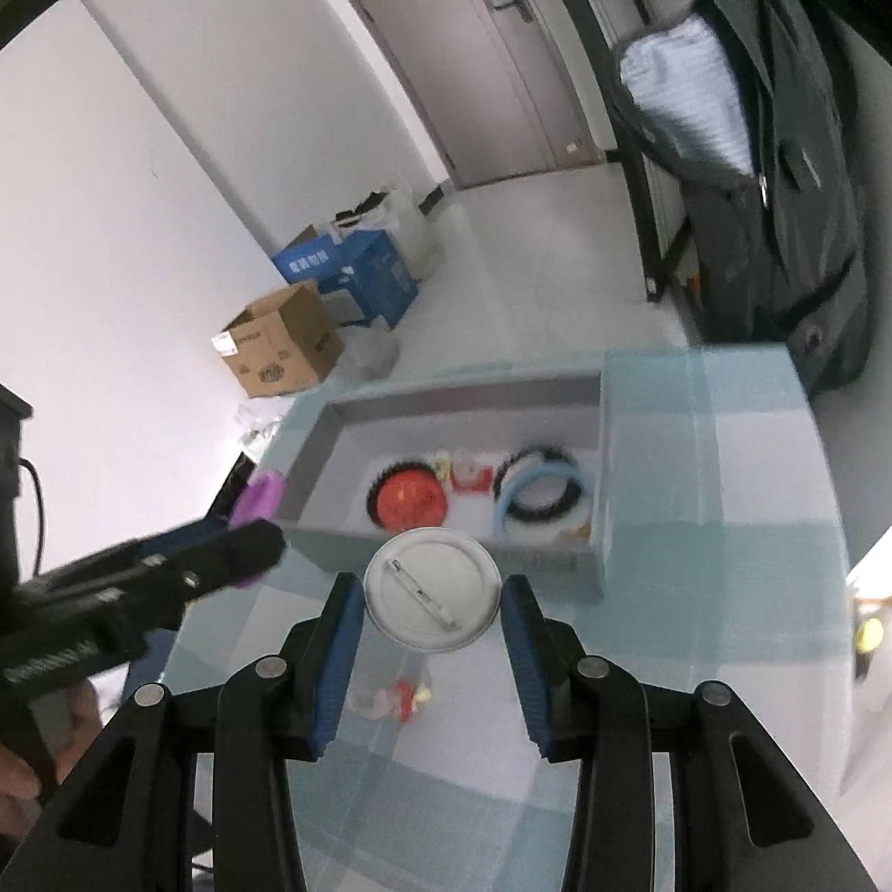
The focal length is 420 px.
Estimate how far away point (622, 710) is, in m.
0.06
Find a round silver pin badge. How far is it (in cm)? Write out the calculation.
Position in the image: (431, 592)
Endpoints: (432, 527), (432, 653)
Size in the image = 653 - 527 = 126 px
Real size ≈ 4.0 cm
Depth = focal length × real size / size in the image = 420 × 4.0 / 126 = 13.3 cm
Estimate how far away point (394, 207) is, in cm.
123.9
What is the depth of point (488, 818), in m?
0.14
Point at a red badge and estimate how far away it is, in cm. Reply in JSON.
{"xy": [413, 501], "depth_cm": 25.7}
